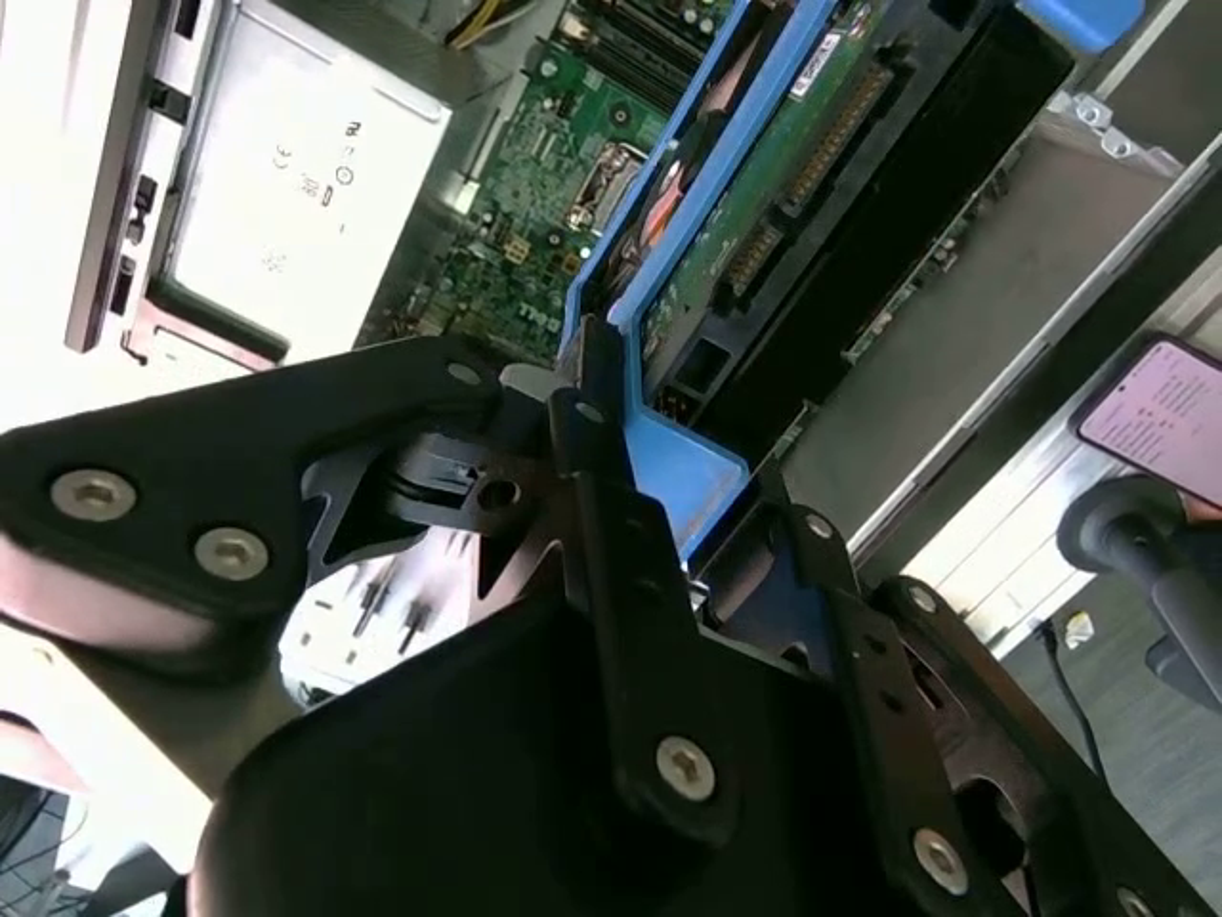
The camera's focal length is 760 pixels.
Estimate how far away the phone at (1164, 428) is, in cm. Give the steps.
Real size ≈ 8.2 cm
Endpoints: (1143, 471), (1201, 354)
Size in pixels = √((1201 - 1143)² + (471 - 354)²) = 131 px
Depth = focal length · real size / size in pixels = 760 · 8.2 / 131 = 47.6 cm
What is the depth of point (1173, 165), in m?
0.268
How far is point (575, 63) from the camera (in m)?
0.383
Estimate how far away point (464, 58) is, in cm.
36.2
